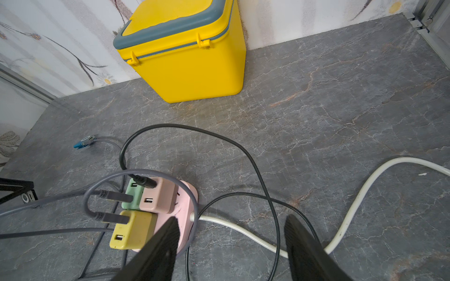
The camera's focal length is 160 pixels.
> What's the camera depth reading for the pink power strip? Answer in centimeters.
about 23.2 cm
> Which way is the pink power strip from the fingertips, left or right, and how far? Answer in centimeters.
left by 6.7 cm
